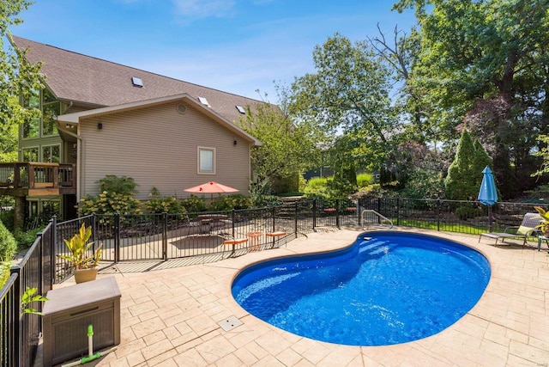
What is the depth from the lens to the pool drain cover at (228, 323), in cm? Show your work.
Edge pixels: (220, 327), (239, 319)
Actual span across the line of sight ≈ 31.5 cm
Span in pixels = sqrt((239 - 220)^2 + (327 - 319)^2) = 21 px
Focal length ≈ 250 px
Distance from the camera = focal length * actual span / span in pixels = 250 * 31.5 / 21 = 375.0 cm
